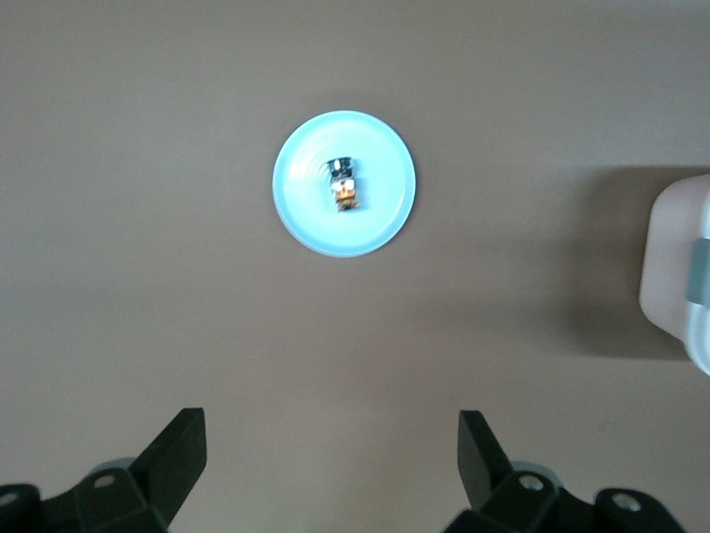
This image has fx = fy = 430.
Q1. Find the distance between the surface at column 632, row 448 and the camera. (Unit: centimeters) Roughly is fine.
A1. ~61 centimeters

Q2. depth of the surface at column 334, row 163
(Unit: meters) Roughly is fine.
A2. ~0.54 meters

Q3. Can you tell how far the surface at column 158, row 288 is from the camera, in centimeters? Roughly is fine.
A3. ~61 centimeters

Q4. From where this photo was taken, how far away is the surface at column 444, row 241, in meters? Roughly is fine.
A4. ~0.58 meters

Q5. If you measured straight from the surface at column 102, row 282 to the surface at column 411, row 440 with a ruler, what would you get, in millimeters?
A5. ~505 millimeters

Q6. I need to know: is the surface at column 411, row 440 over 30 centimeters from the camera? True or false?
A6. true

